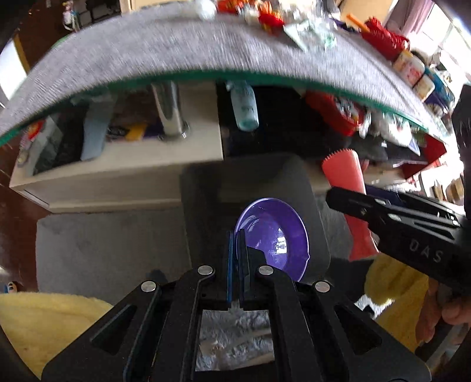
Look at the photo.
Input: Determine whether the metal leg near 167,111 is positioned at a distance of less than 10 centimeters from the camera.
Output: Nope
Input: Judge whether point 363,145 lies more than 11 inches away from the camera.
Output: Yep
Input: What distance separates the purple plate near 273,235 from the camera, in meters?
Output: Approx. 0.149 meters
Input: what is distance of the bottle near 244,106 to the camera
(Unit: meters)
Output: Approx. 0.285 meters
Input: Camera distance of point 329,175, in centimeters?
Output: Approx. 13.9 centimeters
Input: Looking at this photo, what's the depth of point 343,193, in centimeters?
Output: Approx. 11.7 centimeters
